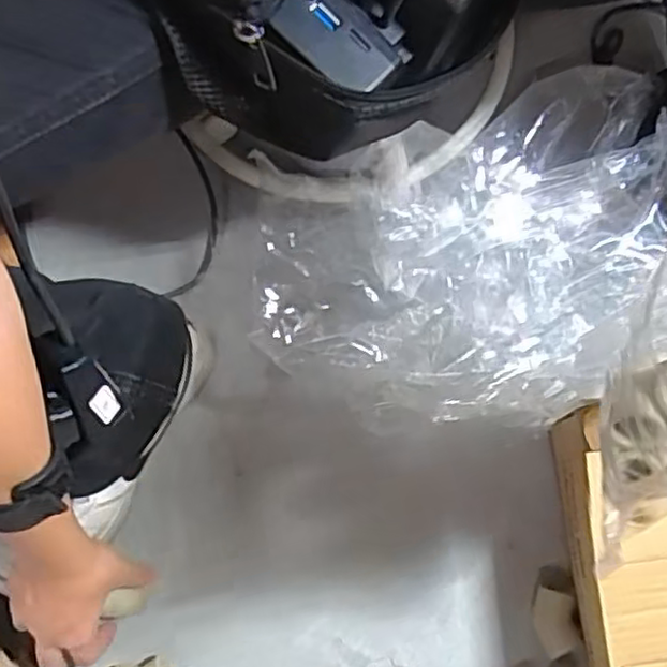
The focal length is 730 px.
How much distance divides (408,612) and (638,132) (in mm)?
385

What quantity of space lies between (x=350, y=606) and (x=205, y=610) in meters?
0.111

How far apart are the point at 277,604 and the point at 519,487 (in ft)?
0.682

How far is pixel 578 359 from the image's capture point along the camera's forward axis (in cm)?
50.4

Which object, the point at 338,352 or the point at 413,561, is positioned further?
the point at 413,561

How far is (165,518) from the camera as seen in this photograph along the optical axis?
591 mm

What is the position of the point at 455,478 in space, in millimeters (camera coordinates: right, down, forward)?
(96, 114, 565)

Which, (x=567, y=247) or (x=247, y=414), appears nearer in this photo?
(x=567, y=247)

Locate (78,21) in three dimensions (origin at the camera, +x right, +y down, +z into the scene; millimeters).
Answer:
(-107, -133, 329)

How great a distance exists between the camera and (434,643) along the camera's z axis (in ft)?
1.769

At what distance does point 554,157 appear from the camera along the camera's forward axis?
1.686ft

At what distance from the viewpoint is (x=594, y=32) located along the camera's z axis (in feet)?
2.082

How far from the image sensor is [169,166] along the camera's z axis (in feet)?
2.072

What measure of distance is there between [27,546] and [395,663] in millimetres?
271

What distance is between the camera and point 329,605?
562 mm

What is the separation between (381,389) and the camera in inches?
18.37

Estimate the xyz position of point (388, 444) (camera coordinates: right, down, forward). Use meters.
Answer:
(0.045, 0.089, 0.581)

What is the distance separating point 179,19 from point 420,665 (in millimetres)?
455

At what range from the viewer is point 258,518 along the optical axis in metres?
0.586

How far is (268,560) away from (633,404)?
0.345m

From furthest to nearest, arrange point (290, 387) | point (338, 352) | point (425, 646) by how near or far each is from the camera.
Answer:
point (290, 387) > point (425, 646) > point (338, 352)

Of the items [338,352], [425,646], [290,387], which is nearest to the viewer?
[338,352]

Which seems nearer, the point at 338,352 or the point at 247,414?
the point at 338,352
